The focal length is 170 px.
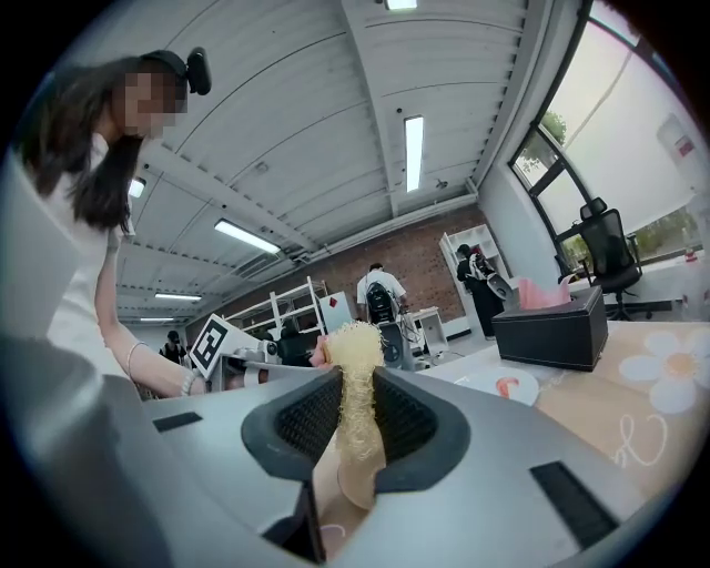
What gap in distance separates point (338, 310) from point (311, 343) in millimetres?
835

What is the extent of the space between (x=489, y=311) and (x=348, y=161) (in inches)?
112.66

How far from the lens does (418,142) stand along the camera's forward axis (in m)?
1.46

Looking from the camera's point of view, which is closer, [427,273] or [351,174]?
[351,174]

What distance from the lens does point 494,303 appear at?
2.01m

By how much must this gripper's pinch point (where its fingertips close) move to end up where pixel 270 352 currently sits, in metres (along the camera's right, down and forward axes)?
(-0.110, 0.034, 0.092)

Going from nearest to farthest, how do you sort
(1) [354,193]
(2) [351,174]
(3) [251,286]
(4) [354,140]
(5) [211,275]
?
1. (4) [354,140]
2. (2) [351,174]
3. (1) [354,193]
4. (5) [211,275]
5. (3) [251,286]

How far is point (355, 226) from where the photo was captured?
3.60 m

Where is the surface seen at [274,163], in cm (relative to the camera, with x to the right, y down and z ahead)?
(-100.4, -147.5, 161.4)

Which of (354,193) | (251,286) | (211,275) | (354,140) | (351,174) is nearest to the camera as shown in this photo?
(354,140)

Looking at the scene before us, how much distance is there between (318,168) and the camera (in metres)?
1.90

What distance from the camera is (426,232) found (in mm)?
3328

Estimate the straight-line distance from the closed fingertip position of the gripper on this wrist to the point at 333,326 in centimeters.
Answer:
305.5

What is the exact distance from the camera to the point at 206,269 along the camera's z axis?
9.500 ft

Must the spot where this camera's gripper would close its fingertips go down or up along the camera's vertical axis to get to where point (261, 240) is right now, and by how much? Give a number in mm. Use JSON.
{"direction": "up", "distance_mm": 788}

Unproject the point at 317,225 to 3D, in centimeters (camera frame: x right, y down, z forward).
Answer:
(-81.3, -121.9, 317.5)

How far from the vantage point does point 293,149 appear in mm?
1520

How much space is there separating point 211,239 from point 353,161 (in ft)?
8.80

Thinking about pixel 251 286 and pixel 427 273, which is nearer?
pixel 427 273

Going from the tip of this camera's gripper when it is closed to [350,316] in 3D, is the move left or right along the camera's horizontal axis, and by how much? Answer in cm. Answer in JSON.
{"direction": "left", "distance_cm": 15.0}

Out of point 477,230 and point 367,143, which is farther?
point 477,230

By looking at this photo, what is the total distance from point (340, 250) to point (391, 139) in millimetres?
2417

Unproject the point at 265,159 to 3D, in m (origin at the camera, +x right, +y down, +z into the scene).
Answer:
(-1.070, -1.473, 1.509)

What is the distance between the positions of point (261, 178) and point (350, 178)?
48.72 inches

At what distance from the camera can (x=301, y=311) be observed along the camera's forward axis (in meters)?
3.34

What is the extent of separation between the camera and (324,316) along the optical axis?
3101mm

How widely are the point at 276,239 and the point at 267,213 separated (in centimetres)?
79.0
